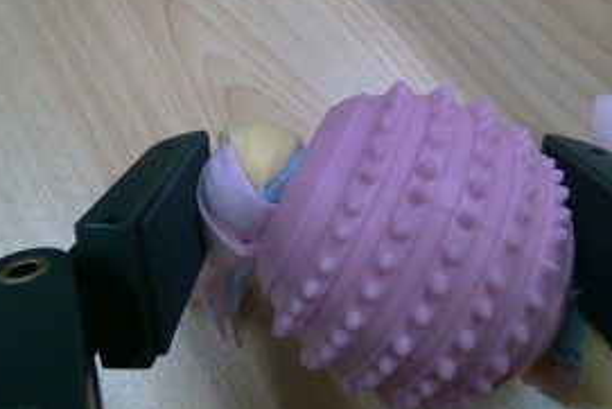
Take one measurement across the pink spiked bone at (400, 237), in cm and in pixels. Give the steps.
Physical span ≈ 4.7 cm
Edges: (293, 172), (557, 333)
Span in the image = sqrt((557 - 293)^2 + (333 - 172)^2) = 309 px
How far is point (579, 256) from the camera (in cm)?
7.8
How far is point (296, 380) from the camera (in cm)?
11.5
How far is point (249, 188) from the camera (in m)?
0.082
